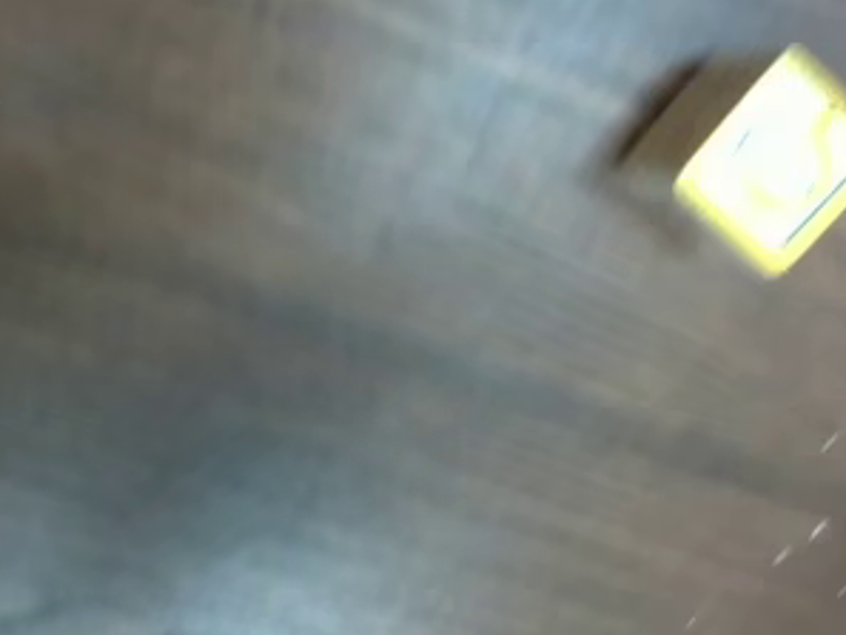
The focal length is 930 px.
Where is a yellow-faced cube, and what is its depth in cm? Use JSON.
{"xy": [761, 146], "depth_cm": 17.1}
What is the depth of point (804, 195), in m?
0.174
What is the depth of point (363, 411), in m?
0.217
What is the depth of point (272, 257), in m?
0.206
